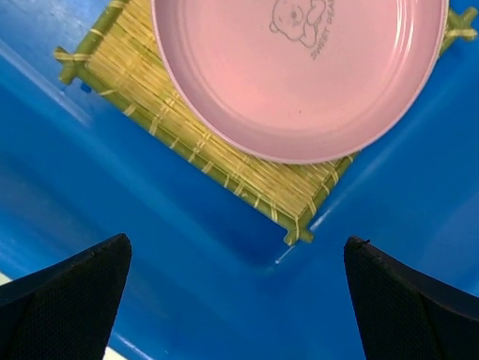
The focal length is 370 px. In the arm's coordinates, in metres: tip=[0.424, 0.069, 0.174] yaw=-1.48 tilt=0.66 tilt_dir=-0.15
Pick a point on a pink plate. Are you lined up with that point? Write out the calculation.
Pink plate: at (300, 66)
Going straight down, the gripper lands at: (211, 179)
Gap right in the picture ≈ 0.065 m
Gap up in the picture ≈ 0.082 m
Picture right, in the arm's axes = (cos(yaw), sin(yaw)) = (cos(-1.48), sin(-1.48)) = (0.091, -0.996)
Picture up, in the arm's axes = (-sin(yaw), cos(yaw)) = (0.996, 0.091)
Move = gap right × picture right + gap up × picture up = 0.065 × (0.091, -0.996) + 0.082 × (0.996, 0.091) = (0.088, -0.057) m
Target = tip + move = (0.424, 0.069) + (0.088, -0.057) = (0.512, 0.012) m
Distance to move = √(0.088² + (-0.057)²) = 0.105 m
Lined up (within 0.02 m)? 0.105 ≥ 0.02, so no
